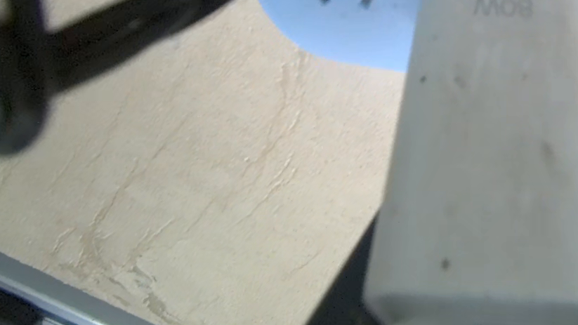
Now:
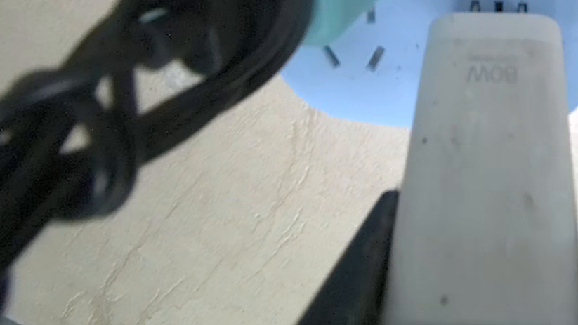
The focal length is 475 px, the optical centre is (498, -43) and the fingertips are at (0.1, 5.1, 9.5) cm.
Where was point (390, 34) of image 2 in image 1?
out of view
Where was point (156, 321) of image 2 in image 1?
[147, 259]
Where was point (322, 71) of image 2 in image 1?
[309, 8]
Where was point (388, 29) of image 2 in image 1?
out of view
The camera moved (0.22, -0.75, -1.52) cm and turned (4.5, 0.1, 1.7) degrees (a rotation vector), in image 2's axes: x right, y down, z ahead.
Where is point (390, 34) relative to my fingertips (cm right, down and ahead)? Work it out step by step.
In image 1: out of view, so can't triangulate
Depth by eye ≈ 12.9 cm
Right of the camera ≈ -3.0 cm
Down from the camera ≈ 1.9 cm
Offset = (right, down, depth) − fingertips = (-3.0, 1.9, 12.9) − (0.1, 5.1, 9.5) = (-3.1, -3.2, 3.4) cm
Between the fingers? no
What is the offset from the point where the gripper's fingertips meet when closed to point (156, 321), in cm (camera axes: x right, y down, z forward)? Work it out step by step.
In image 1: (147, 259)
Lens distortion: small
Without the rotation = (147, 259) rotated by (-4.5, -0.1, -1.7) degrees = (136, 326)
Shift in x = 136 − 156 = -20 px
Pixels from centre = 136 − 498 = -362 px
Depth = (focal length × move right − pixels from centre × move ahead) ÷ shift = (475 × 0.22 − (-362) × (-1.52)) ÷ (-20) = (104.5 − 550.24) ÷ (-20) = -445.74 ÷ (-20) = 22.3 cm
Right of the camera ≈ -16.1 cm
Down from the camera ≈ 16.0 cm
Offset = (right, down, depth) − fingertips = (-16.1, 16.0, 22.3) − (0.1, 5.1, 9.5) = (-16.2, 10.9, 12.8) cm
Between the fingers? no
